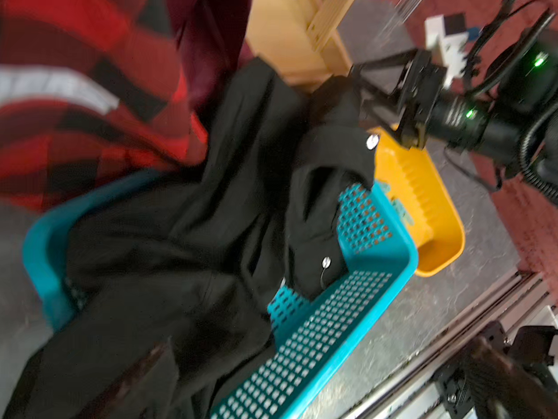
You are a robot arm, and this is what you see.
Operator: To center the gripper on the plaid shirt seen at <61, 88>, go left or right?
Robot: Left.
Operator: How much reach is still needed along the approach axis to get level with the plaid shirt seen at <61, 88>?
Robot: About 121 mm.
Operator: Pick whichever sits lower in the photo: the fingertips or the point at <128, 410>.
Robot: The point at <128, 410>.
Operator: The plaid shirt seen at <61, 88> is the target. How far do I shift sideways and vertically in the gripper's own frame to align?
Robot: Left: 154 mm and up: 56 mm.
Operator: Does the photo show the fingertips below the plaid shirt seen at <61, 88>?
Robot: Yes.
